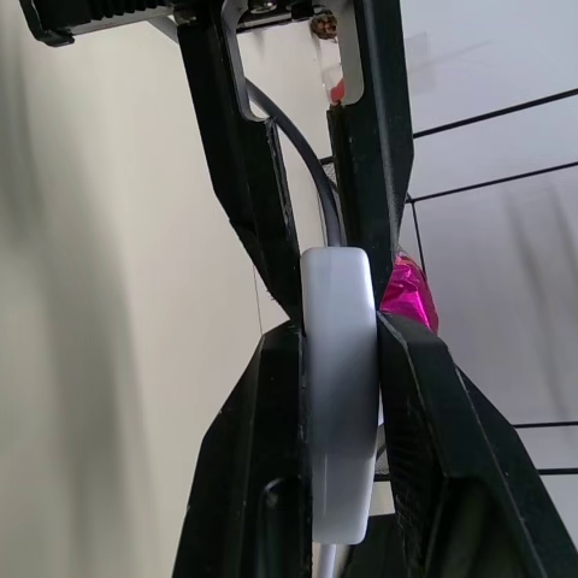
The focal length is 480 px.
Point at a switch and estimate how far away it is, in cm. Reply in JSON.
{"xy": [340, 397], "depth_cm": 8.4}
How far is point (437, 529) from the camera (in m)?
0.062
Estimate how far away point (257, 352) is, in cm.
8.1
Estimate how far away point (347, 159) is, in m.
0.100
